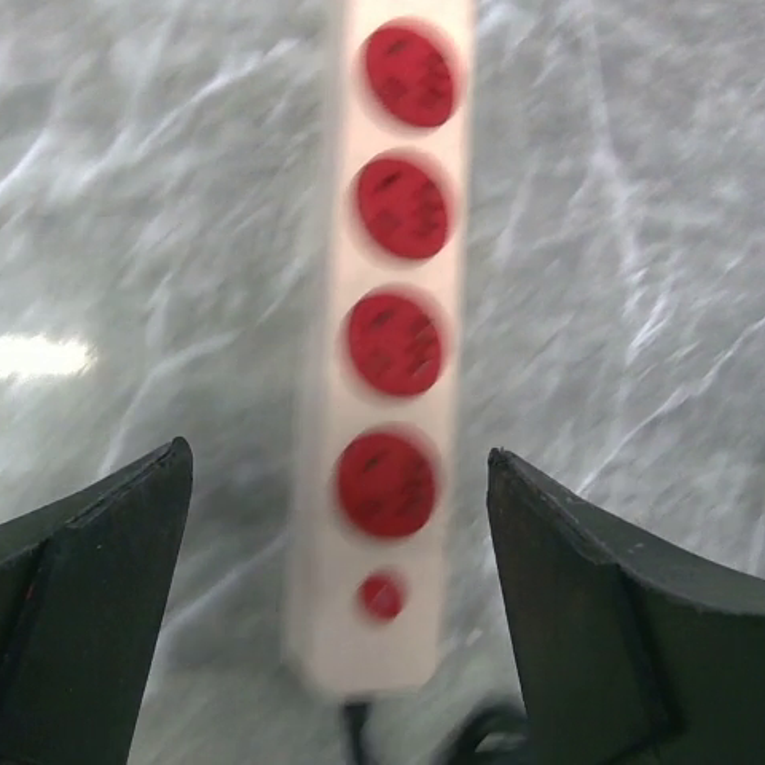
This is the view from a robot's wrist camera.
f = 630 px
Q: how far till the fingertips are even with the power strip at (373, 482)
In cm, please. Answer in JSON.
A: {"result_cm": 1.9}
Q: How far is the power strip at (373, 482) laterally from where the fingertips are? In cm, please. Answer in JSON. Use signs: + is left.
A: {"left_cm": -0.9}
